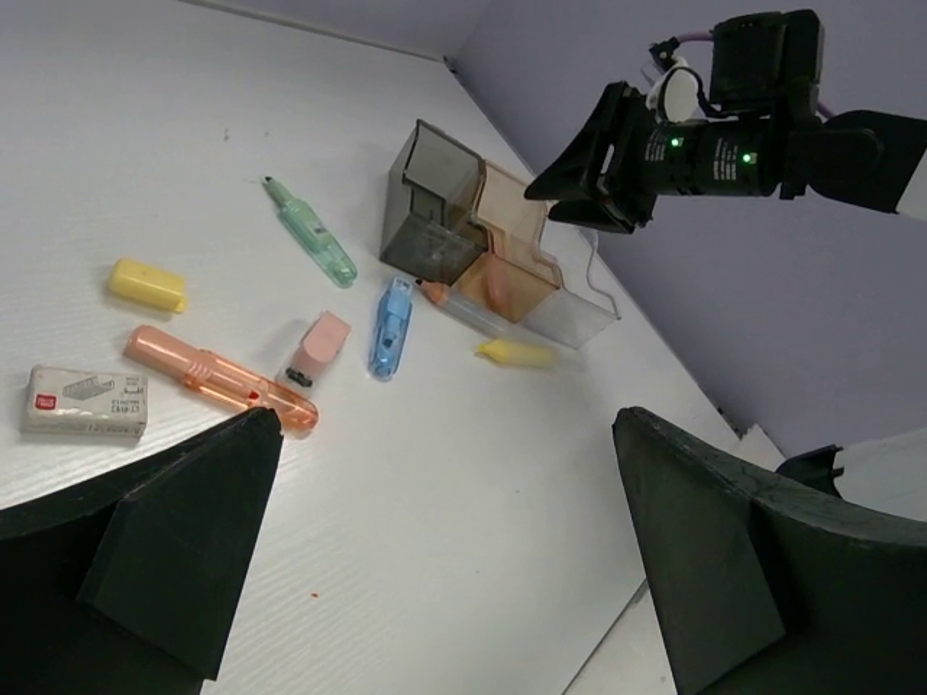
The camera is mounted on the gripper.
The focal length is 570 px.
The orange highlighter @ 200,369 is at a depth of 0.333 m.
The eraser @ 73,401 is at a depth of 0.280 m.
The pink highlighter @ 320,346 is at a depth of 0.364 m.
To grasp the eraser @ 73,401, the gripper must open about 0.032 m.
